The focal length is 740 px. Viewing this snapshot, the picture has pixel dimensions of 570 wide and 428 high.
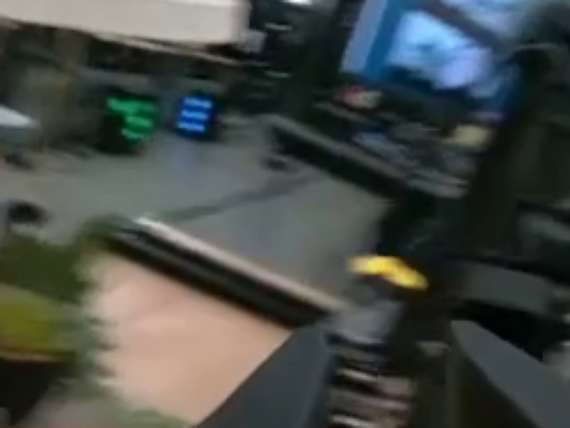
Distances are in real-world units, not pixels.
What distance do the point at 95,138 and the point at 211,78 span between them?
1.026m

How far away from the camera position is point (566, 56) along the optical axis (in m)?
0.545

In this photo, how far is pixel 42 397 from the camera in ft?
1.512

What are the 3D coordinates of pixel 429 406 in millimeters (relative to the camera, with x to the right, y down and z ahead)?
(73, 98, 373)

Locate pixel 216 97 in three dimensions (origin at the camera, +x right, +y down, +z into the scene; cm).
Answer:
(-50.3, -86.0, 550.3)

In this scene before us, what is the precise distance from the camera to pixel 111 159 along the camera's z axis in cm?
495.0

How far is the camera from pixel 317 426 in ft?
0.266

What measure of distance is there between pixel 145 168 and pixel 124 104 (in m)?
0.445

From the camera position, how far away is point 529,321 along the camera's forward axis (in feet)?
1.262

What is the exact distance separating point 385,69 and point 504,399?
1.416 m

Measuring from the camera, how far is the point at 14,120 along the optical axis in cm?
442.0

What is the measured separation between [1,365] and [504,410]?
15.82 inches

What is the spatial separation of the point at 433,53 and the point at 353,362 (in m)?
1.187

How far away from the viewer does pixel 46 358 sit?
0.444 metres

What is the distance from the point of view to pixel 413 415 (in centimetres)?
38.3

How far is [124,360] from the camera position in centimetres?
60.2

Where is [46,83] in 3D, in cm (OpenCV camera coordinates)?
(-145.2, -79.7, 457.8)
